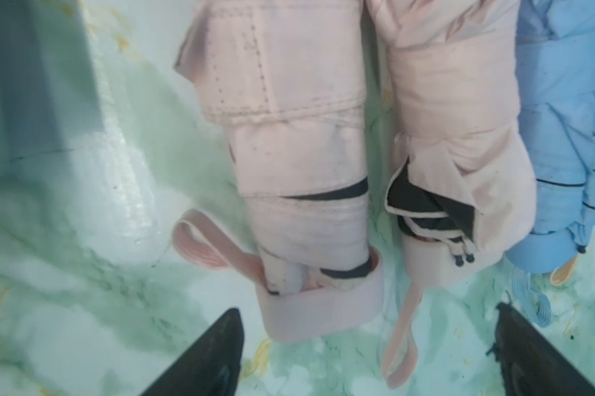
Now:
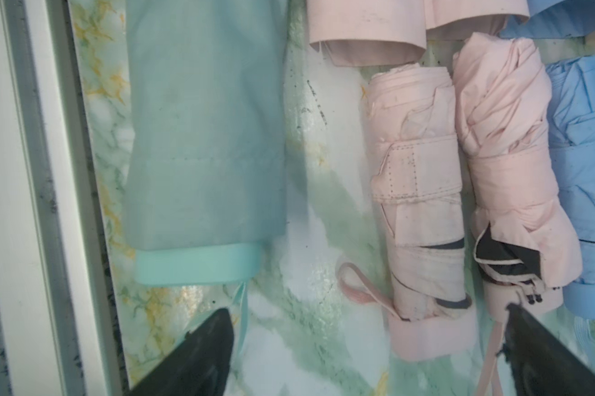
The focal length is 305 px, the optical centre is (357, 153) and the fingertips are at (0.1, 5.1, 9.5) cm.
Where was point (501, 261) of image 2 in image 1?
[421, 213]
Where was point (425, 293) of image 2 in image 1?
[297, 261]
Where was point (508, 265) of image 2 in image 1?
[431, 219]
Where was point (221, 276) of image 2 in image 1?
out of view
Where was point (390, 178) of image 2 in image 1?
[216, 75]
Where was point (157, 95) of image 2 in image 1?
out of view
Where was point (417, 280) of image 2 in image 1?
[283, 243]
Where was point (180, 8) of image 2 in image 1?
out of view
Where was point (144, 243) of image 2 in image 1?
out of view
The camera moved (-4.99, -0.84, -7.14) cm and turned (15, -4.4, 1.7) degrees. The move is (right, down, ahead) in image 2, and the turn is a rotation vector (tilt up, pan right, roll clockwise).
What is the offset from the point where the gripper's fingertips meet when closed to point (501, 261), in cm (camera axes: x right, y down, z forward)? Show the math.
Same point in image 1: (421, 213)
Lens distortion: small
Corrected for the turn = (421, 213) rotated by (-15, 4.4, -1.7) degrees = (457, 302)
Disparity in x = 457 − 501 = -44 px
Pixels from centre = 457 − 357 = 100 px
Depth = (focal length × move right − pixels from centre × move ahead) ÷ disparity = (305 × (-4.99) − 100 × (-7.14)) ÷ (-44) = (-1521.95 − (-714)) ÷ (-44) = -807.95 ÷ (-44) = 18.4 cm
Right of the camera ≈ 8.6 cm
Down from the camera ≈ 6.1 cm
From the fingertips = (right, down, depth) − fingertips = (8.6, 6.1, 18.4) − (0.1, 5.1, 9.5) = (8.5, 1.0, 8.9) cm
Between the fingers? no
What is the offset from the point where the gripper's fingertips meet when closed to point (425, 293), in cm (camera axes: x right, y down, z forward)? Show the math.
Same point in image 1: (297, 261)
Lens distortion: small
Corrected for the turn = (297, 261) rotated by (-15, 4.4, -1.7) degrees = (319, 362)
Disparity in x = 319 − 425 = -106 px
Pixels from centre = 319 − 357 = -38 px
Depth = (focal length × move right − pixels from centre × move ahead) ÷ disparity = (305 × (-4.99) − (-38) × (-7.14)) ÷ (-106) = (-1521.95 − 271.32) ÷ (-106) = -1793.27 ÷ (-106) = 16.9 cm
Right of the camera ≈ 3.7 cm
Down from the camera ≈ 7.3 cm
From the fingertips = (right, down, depth) − fingertips = (3.7, 7.3, 16.9) − (0.1, 5.1, 9.5) = (3.6, 2.2, 7.4) cm
Between the fingers? no
